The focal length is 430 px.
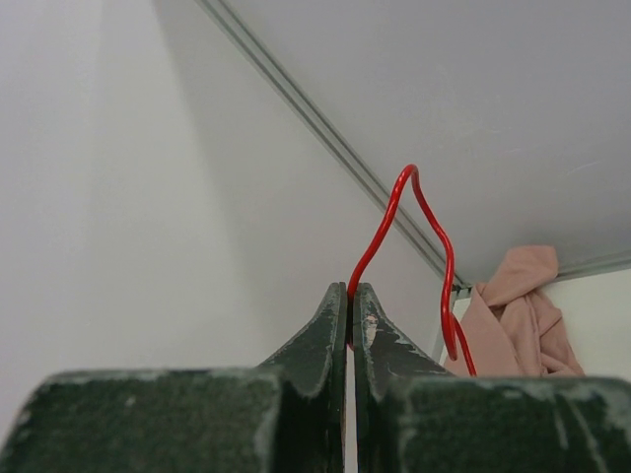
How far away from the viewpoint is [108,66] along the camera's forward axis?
23.39 inches

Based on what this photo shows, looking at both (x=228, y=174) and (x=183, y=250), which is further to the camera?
(x=228, y=174)

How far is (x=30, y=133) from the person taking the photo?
0.513m

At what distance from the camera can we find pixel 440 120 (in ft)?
2.301

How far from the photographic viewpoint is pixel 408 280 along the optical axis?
870 millimetres

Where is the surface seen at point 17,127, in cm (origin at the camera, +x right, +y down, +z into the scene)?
(-33.1, -12.2, 50.7)

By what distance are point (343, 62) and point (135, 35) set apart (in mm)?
312

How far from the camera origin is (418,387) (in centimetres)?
3.2

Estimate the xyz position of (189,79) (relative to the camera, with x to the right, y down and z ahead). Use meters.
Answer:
(-0.189, -0.240, 0.669)

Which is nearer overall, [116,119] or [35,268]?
[35,268]

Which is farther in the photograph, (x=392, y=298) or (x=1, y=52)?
(x=392, y=298)

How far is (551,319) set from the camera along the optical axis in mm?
669

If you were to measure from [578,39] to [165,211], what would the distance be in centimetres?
59.6

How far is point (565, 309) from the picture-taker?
0.680 m

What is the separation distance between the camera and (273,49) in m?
0.755

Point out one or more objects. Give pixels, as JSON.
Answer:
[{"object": "red cable", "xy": [446, 286]}]

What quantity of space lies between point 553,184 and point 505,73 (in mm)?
216

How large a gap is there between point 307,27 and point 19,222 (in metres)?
0.492
